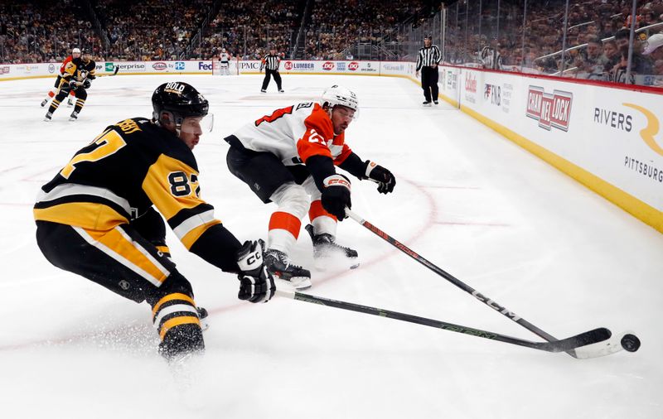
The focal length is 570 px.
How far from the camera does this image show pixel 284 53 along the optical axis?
954 inches

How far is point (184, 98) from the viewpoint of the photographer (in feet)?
6.21

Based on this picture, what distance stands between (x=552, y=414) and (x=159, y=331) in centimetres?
118

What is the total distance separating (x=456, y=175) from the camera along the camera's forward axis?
16.7 ft

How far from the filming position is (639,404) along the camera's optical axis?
1.68 meters

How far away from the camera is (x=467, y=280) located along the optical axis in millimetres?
2719

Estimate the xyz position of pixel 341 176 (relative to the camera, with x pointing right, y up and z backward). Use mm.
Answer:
(42, 144, -2520)

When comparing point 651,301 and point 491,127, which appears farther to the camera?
point 491,127

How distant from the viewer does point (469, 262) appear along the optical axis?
295 centimetres

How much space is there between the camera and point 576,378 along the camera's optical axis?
6.02 ft

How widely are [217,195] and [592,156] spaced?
116 inches

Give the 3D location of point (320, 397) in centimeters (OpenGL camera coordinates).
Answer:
(-3, -57, -172)

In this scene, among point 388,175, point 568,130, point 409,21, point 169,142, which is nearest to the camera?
point 169,142

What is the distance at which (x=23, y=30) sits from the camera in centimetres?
2288

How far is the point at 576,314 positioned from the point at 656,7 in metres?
2.46

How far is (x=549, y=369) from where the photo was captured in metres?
1.88

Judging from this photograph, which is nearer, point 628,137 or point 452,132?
point 628,137

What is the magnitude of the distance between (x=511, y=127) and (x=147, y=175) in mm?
5982

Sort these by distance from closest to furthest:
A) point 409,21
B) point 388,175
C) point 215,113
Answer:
point 388,175, point 215,113, point 409,21

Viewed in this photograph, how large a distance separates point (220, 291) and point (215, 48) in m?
23.9

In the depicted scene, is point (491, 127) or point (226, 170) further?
point (491, 127)

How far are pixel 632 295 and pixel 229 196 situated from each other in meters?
2.79

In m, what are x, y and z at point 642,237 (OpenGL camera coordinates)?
(1.83, -0.16, -3.36)
